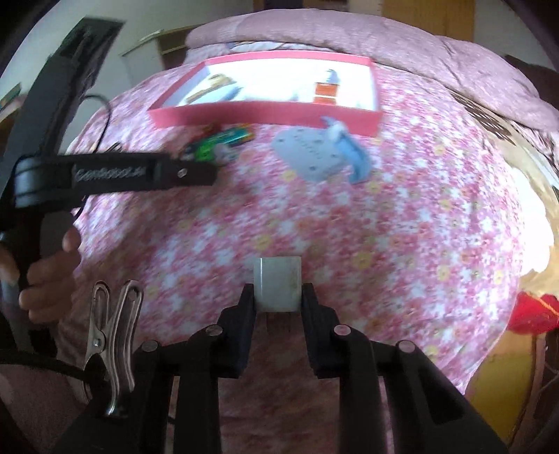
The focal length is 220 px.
Query: How far is point [280, 197] away from point [390, 117] (mm)? Just the number.
Result: 167
Query: How far away from the viewer does point [291, 178] sit (mm)? Just the number.
Result: 170
Query: I'm trying to tell which is farther from the camera, the pale block at [277, 283] or point [202, 273].
Result: point [202, 273]
Query: If you measured from the camera, would point [436, 296] or point [209, 80] be closer?
Result: point [436, 296]
